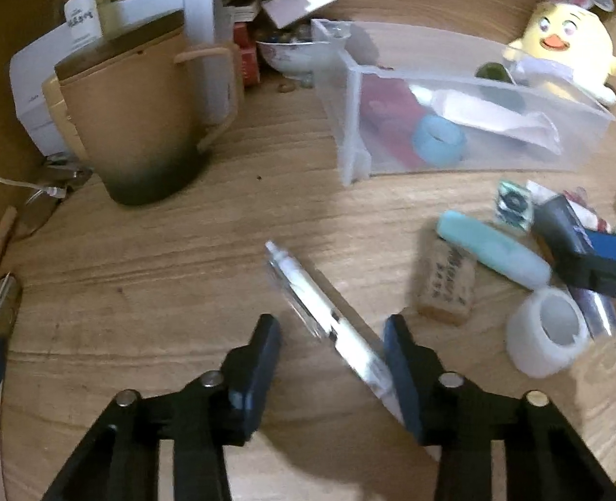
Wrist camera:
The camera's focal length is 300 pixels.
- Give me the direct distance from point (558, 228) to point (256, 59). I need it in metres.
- approx 0.302 m
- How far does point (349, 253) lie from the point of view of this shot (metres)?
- Close to 0.154 m.
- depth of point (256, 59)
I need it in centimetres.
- I'd say 26.0 cm.
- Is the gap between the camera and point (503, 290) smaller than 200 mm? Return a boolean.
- true
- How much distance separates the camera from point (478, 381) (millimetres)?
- Looks like 108 mm.
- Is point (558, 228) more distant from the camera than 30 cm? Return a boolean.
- false
